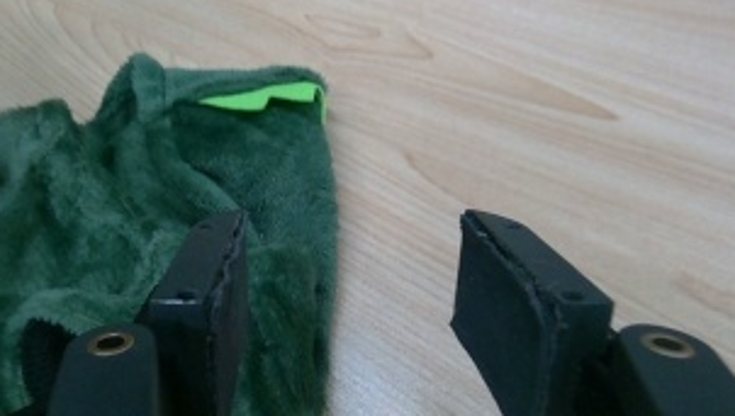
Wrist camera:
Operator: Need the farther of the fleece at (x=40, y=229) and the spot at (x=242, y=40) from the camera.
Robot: The spot at (x=242, y=40)
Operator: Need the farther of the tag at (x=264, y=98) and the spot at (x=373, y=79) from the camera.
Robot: The spot at (x=373, y=79)
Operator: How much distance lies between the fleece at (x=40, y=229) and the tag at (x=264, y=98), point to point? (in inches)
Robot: 3.3 inches
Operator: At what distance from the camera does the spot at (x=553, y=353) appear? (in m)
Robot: 0.074 metres
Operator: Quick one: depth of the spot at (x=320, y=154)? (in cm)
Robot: 16.9 centimetres
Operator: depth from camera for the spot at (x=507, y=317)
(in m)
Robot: 0.085 metres
